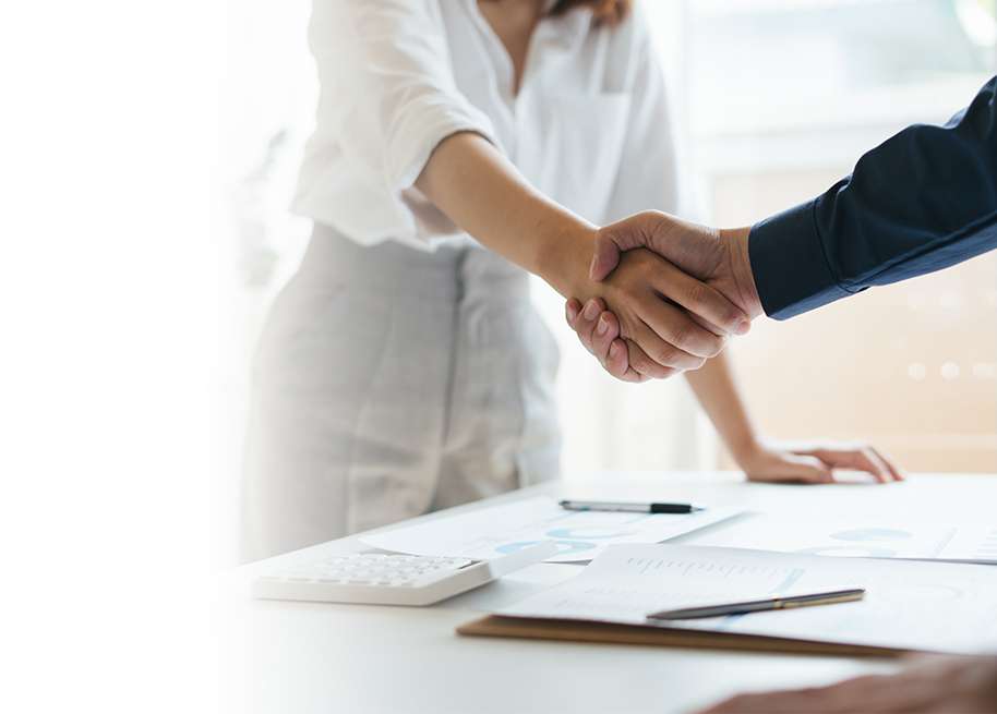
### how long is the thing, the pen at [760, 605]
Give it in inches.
Looks like 4.9 in.

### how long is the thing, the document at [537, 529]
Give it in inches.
Looks like 11.2 in.

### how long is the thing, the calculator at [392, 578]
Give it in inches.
Looks like 7.6 in.

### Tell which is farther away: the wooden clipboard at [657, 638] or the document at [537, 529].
The more distant is the document.

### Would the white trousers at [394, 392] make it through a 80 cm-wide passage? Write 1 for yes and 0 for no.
1

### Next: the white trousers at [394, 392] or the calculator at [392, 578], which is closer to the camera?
Looks like the calculator.

